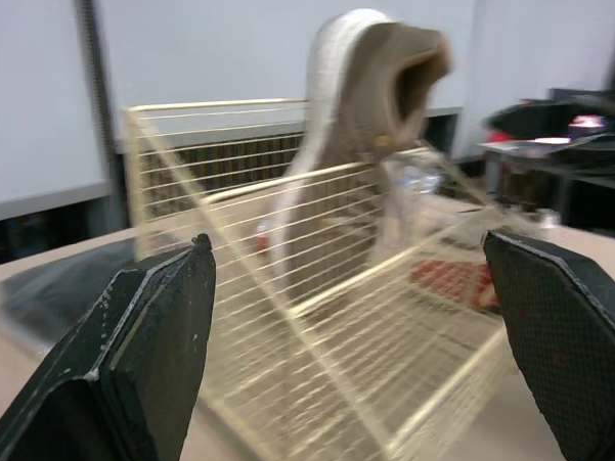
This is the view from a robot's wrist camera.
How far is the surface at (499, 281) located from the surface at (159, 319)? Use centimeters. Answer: 7.5 cm
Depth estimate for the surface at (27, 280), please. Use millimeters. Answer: 446 mm
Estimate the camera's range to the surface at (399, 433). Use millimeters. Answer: 173 mm
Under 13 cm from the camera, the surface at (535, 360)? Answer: Yep
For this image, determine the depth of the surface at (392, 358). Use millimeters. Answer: 362 mm
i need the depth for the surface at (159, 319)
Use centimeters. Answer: 6.5 cm
